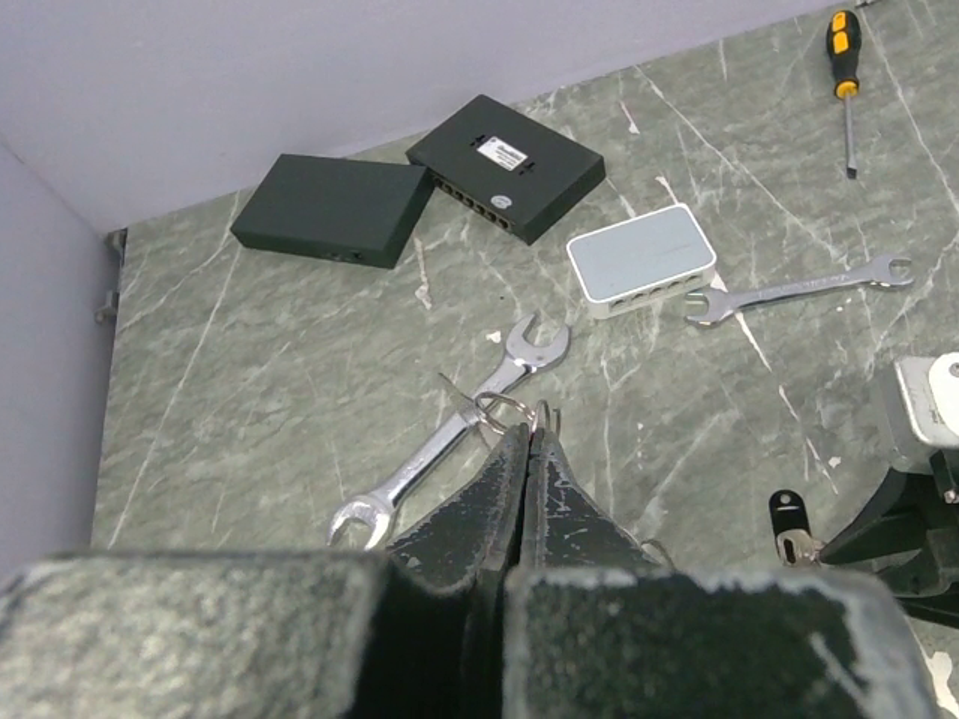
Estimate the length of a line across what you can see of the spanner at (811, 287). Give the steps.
True size ≈ 14.1 cm
Edges: (706, 307), (893, 272)
Apparent size = √((893 - 706)² + (307 - 272)²) = 190 px
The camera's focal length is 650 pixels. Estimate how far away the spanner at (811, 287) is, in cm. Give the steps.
Depth = focal length × true size / apparent size = 650 × 14.1 / 190 = 48.2 cm
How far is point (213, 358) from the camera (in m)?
0.54
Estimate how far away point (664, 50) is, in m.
0.65
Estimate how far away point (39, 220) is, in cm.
56.9
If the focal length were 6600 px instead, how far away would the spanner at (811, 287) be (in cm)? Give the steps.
Depth = focal length × true size / apparent size = 6600 × 14.1 / 190 = 489.8 cm
